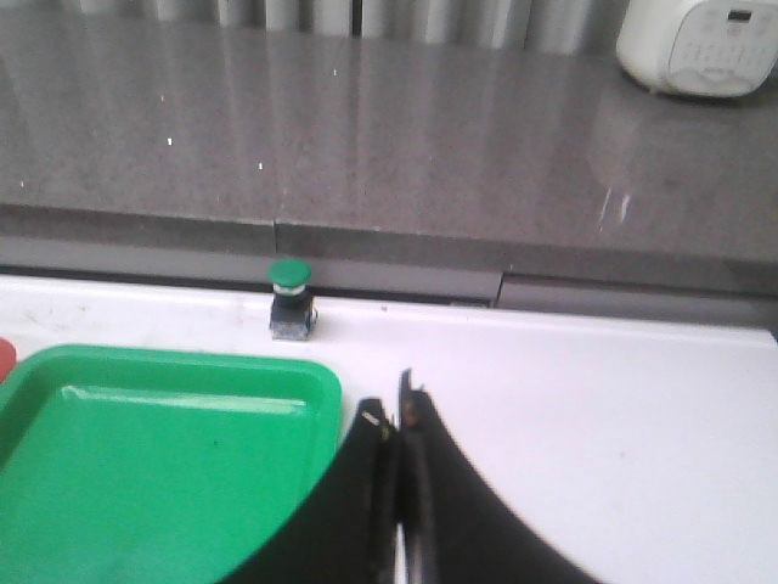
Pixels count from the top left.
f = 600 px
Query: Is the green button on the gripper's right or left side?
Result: left
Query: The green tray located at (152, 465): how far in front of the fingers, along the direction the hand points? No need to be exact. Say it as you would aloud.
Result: twenty-seven centimetres
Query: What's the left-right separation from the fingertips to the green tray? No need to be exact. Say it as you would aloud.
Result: left eighteen centimetres
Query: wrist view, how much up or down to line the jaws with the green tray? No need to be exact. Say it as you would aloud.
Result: down twenty-two centimetres
